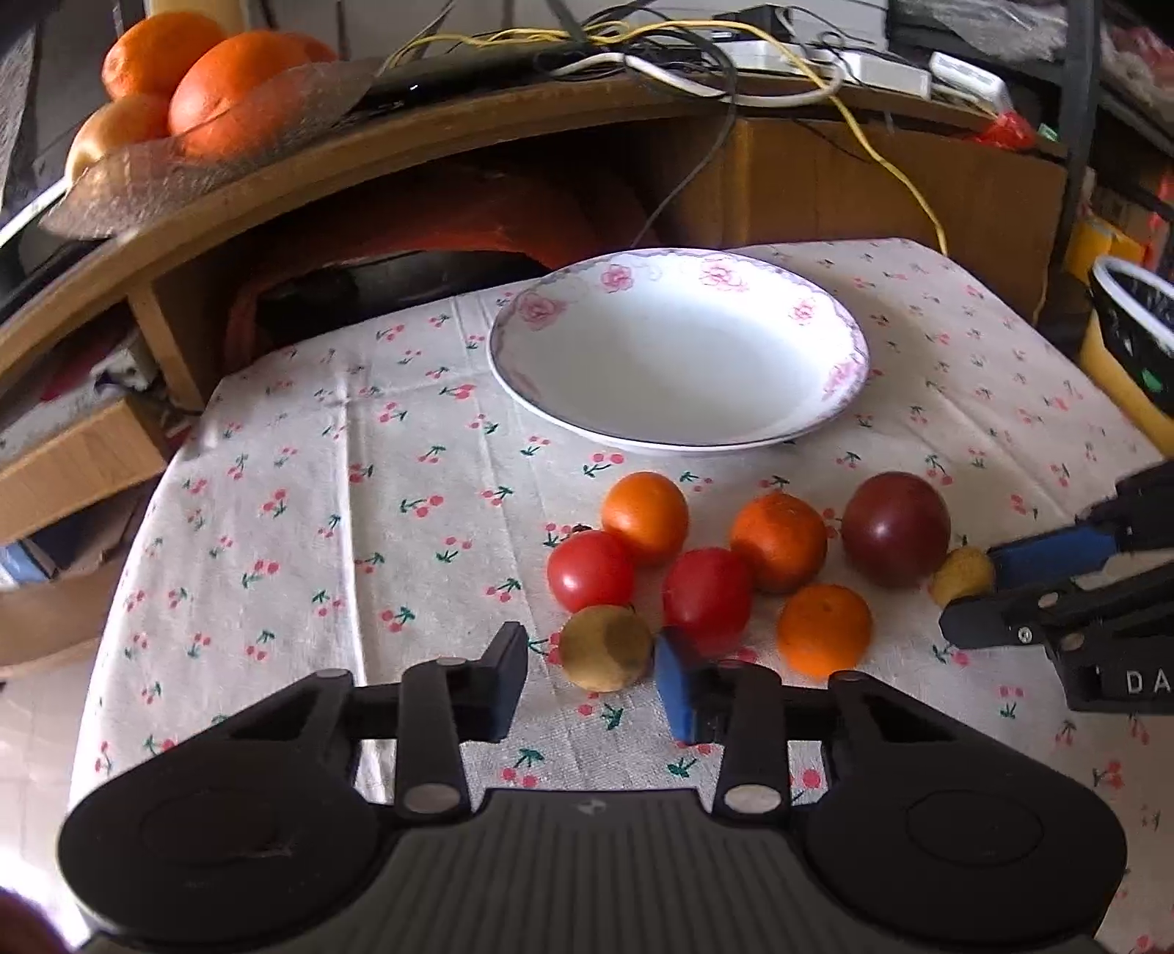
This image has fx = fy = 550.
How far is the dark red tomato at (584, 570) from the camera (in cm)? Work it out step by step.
Physical size ~ 2.8 cm
Opposite edges: (547, 576), (632, 564)
Size in the image = sqrt((632 - 547)**2 + (576 - 564)**2) = 86 px
Depth = focal length * physical size / size in the image = 550 * 2.8 / 86 = 17.9 cm
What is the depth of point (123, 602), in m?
0.195
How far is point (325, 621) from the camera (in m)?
0.187
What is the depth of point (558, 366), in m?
0.268
